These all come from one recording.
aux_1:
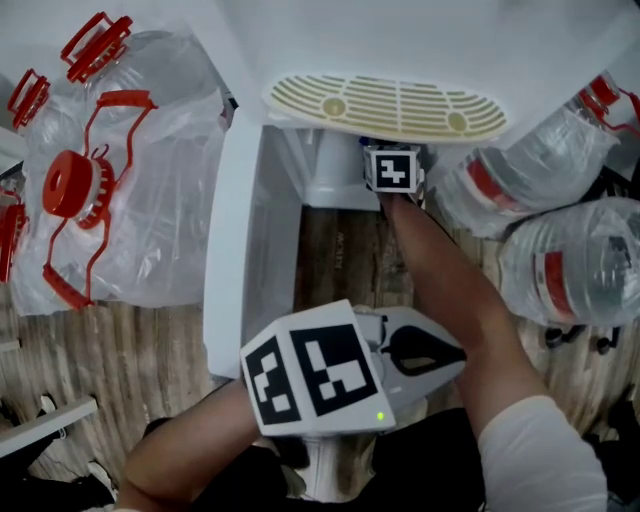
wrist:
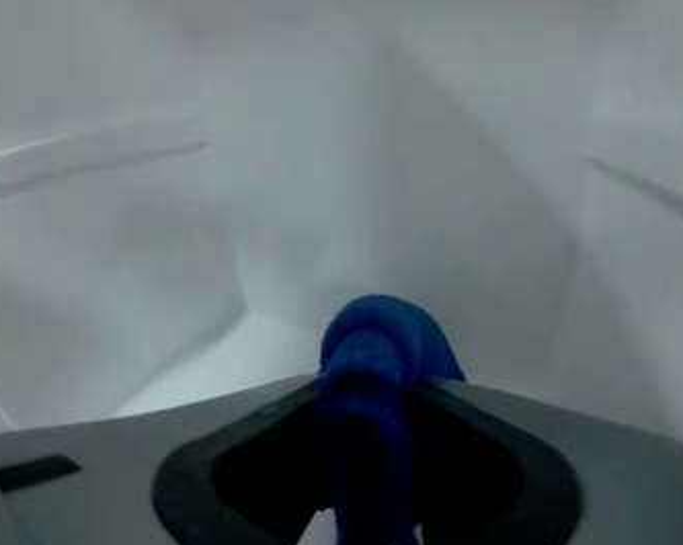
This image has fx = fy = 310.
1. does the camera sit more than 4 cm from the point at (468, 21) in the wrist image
Yep
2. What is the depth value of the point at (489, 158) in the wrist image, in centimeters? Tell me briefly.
It's roughly 11.0 cm from the lens.
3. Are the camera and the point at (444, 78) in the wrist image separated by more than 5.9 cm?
Yep
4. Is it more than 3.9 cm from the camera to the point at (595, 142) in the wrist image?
Yep
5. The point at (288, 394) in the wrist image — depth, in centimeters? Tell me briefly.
Approximately 9.2 cm.
